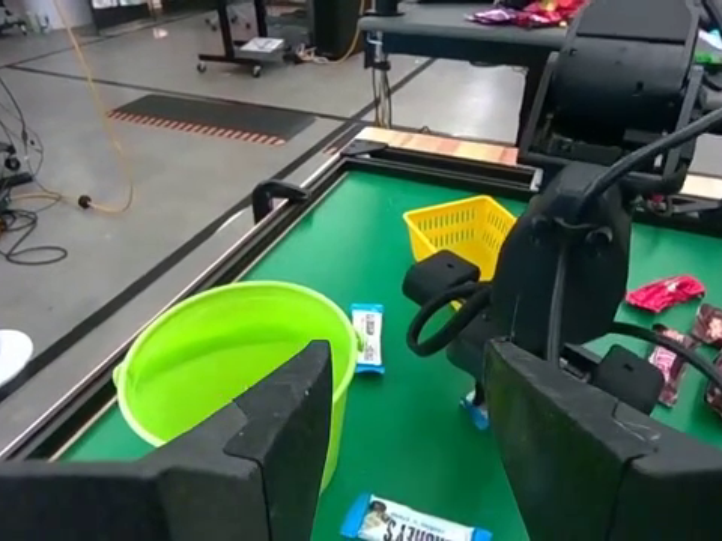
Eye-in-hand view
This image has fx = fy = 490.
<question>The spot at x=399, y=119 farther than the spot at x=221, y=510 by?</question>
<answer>3.22 meters</answer>
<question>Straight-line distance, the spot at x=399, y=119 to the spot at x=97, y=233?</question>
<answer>1.97 meters</answer>
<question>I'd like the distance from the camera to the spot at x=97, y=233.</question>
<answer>2.32 meters</answer>
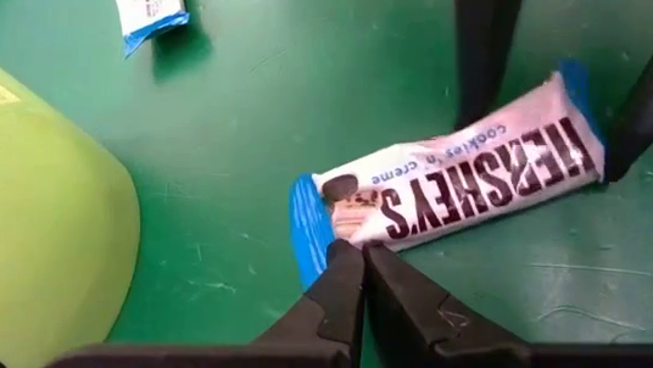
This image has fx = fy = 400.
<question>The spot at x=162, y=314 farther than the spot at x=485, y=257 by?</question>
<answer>0.02 meters</answer>
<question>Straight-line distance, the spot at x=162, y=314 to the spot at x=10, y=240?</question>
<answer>0.04 meters</answer>
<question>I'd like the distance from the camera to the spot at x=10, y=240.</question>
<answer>0.10 meters</answer>
